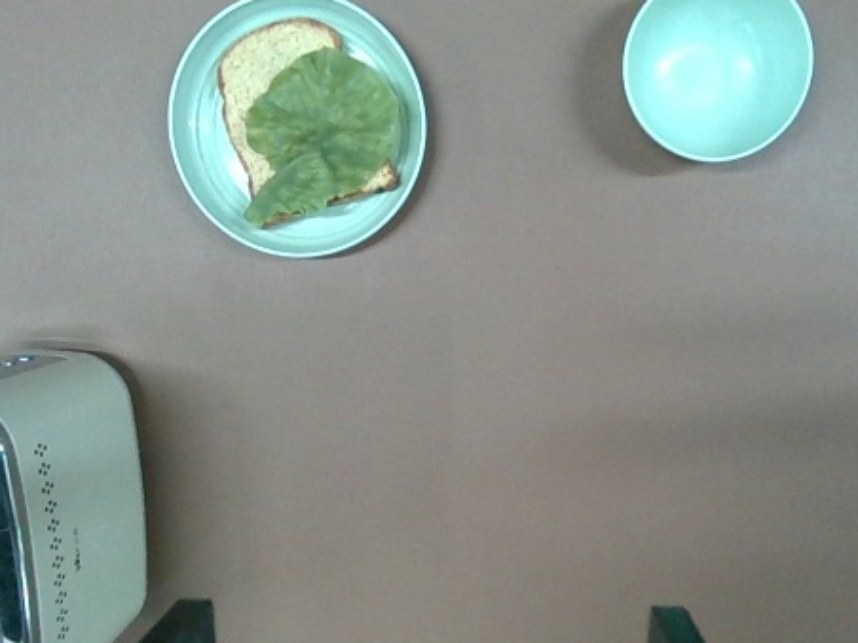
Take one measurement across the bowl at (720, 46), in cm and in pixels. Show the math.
True size ≈ 13.4 cm
Edges: (623, 63), (811, 63)
Apparent size = 811 - 623 = 188 px
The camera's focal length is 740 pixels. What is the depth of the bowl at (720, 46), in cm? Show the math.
Depth = focal length × true size / apparent size = 740 × 13.4 / 188 = 52.7 cm
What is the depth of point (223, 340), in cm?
61.8
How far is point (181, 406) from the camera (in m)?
0.629
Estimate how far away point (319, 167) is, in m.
0.552
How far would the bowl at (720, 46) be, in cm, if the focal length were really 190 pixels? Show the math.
Depth = focal length × true size / apparent size = 190 × 13.4 / 188 = 13.5 cm
